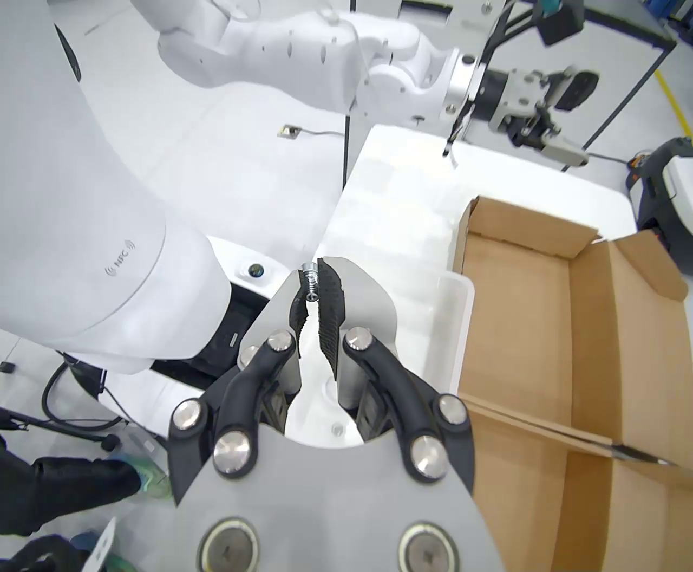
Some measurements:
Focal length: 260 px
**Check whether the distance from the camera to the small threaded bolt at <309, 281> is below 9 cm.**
No.

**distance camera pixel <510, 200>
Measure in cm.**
49.9 cm.

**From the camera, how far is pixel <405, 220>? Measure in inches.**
19.0 in.

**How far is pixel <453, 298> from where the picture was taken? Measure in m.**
0.350 m.

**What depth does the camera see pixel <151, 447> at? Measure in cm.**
86.4 cm.

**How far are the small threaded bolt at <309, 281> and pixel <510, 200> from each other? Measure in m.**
0.548 m.

